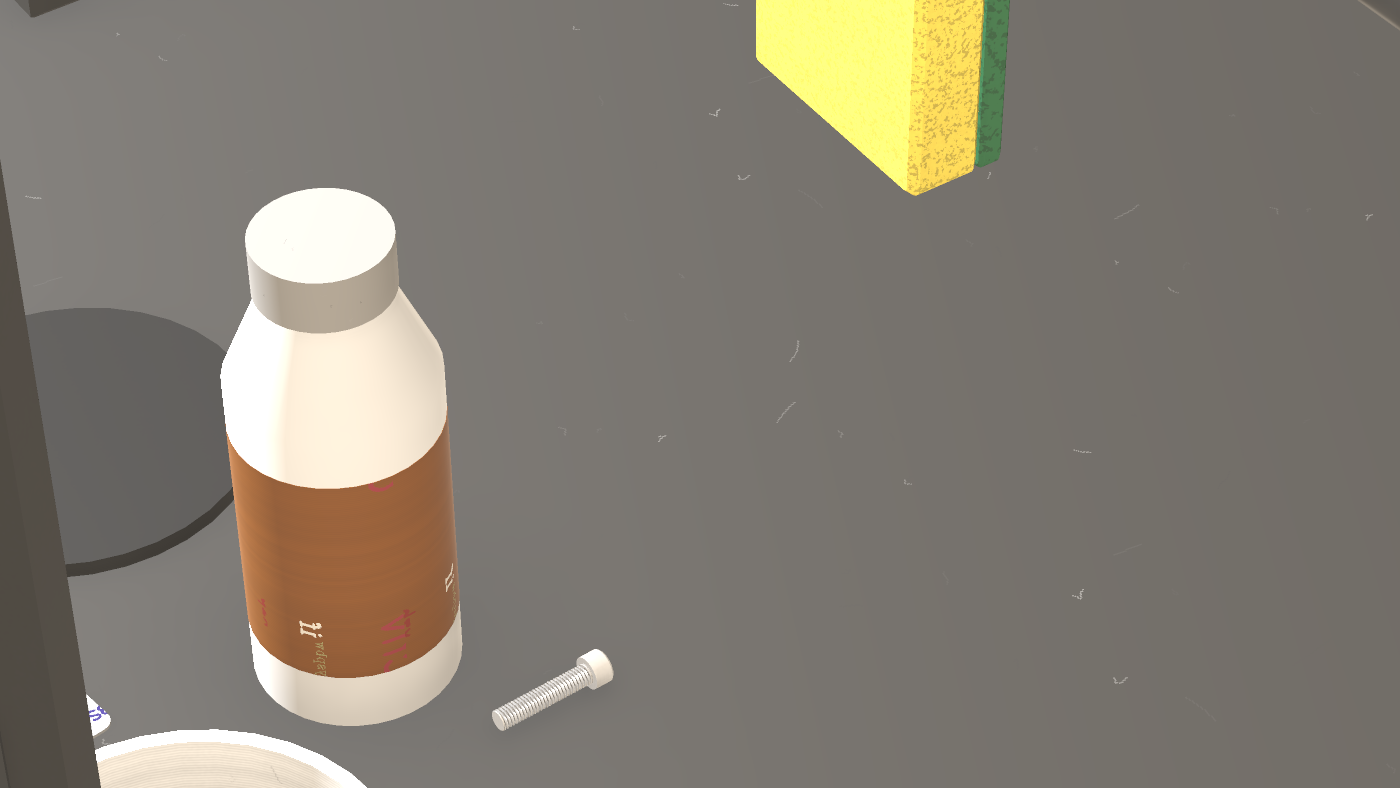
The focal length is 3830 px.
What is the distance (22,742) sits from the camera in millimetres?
509

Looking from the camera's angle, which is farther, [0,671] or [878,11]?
[878,11]

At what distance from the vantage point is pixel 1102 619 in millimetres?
849

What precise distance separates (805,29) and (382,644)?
0.161 m

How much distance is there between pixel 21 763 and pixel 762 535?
373mm

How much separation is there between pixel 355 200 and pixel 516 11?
0.838 feet

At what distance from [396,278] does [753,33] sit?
0.264 metres

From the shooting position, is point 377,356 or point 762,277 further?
point 762,277

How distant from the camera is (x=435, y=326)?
0.924m

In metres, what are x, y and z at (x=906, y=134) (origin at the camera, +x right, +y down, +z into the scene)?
(0.044, -0.055, 0.811)

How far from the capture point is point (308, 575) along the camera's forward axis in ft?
2.613

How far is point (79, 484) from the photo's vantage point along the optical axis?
2.877ft

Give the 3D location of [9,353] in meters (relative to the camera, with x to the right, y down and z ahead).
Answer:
(-0.084, -0.005, 0.465)

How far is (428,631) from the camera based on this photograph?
81.8cm

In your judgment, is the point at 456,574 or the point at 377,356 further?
the point at 456,574

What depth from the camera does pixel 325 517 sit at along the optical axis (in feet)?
2.573

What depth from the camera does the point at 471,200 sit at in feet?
3.148
